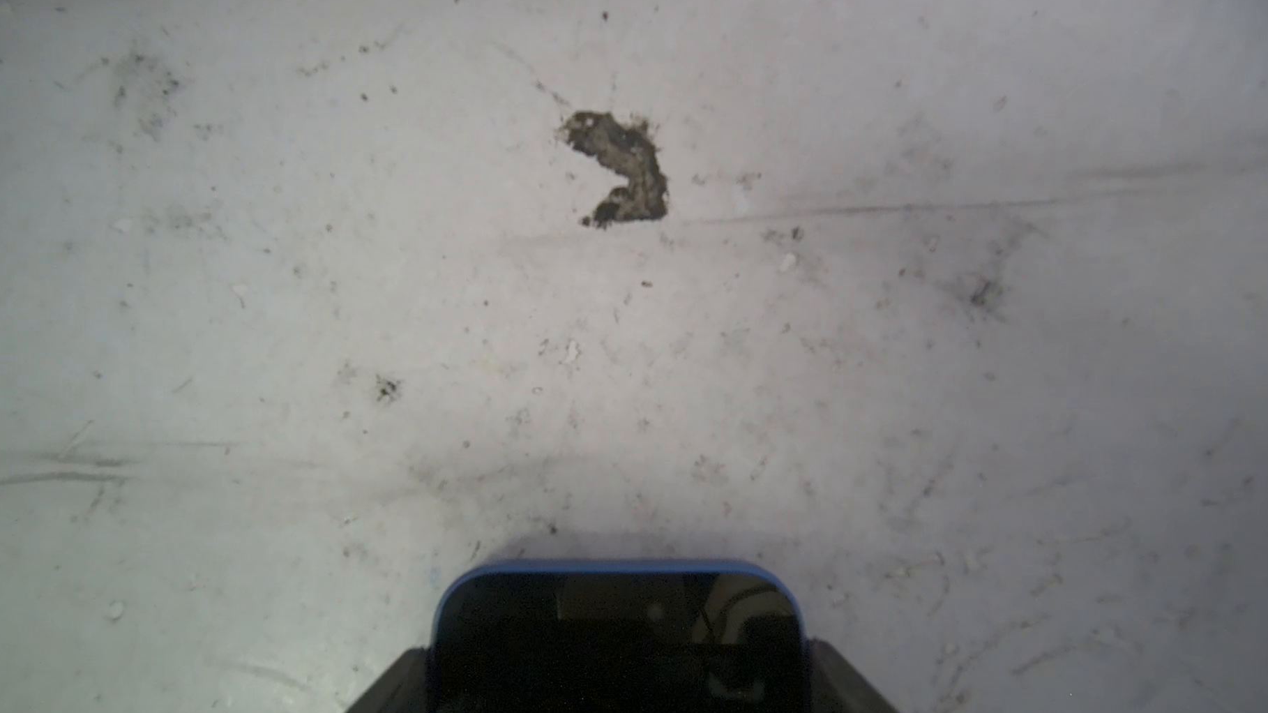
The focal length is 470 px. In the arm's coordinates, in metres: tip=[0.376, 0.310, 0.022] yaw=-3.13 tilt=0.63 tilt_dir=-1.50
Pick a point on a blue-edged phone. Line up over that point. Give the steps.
Blue-edged phone: at (617, 680)
Spot straight below the gripper: (606, 669)
Gap right in the image ≈ 0.002 m
Gap up in the image ≈ 0.000 m
Image right, in the arm's axes = (cos(yaw), sin(yaw)) = (cos(-3.13), sin(-3.13)) = (-1.000, -0.012)
Image up, in the arm's axes = (-sin(yaw), cos(yaw)) = (0.012, -1.000)
Move = gap right * image right + gap up * image up = 0.002 * (-1.000, -0.012) + 0.000 * (0.012, -1.000) = (-0.002, 0.000) m
New position = tip + move = (0.376, 0.310) + (-0.002, 0.000) = (0.374, 0.310) m
Distance to move = sqrt((-0.002)^2 + 0.000^2) = 0.002 m
Already lined up (within 0.02 m)? 0.002 < 0.02, so yes
